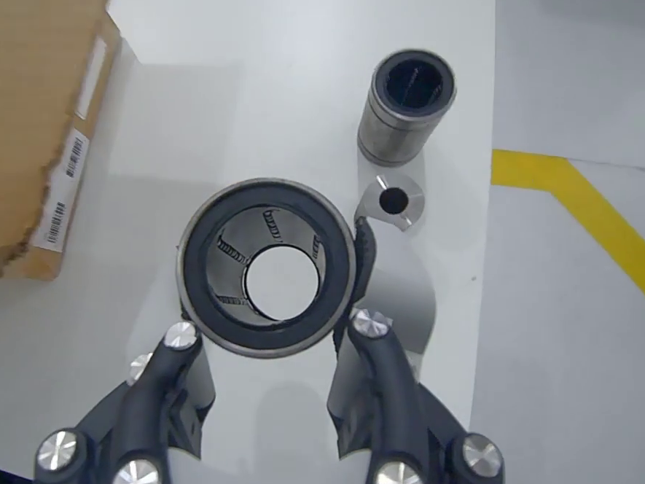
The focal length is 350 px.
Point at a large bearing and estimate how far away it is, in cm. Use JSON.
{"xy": [236, 242], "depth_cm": 11.5}
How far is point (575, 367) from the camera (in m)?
0.757
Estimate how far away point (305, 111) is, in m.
0.284
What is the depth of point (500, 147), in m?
0.877
